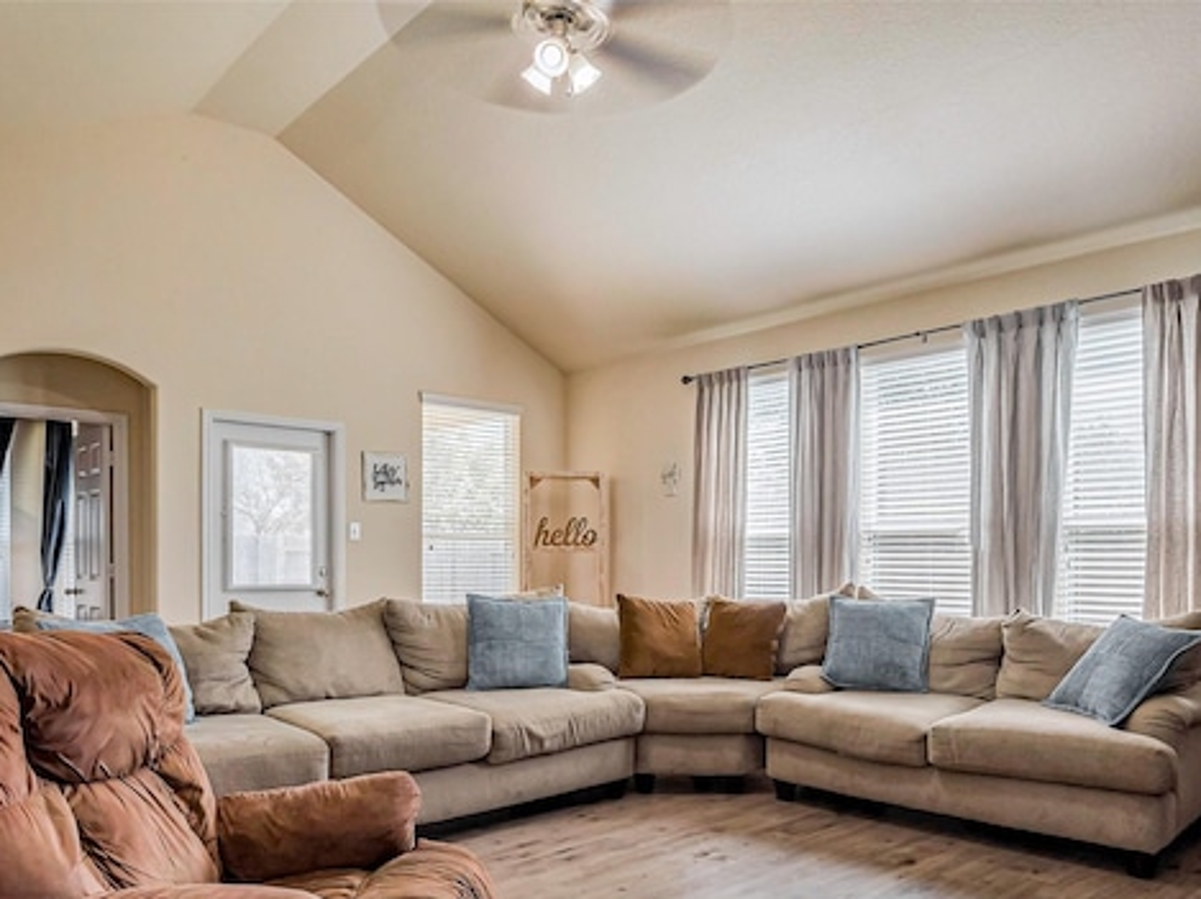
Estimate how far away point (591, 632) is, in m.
4.88
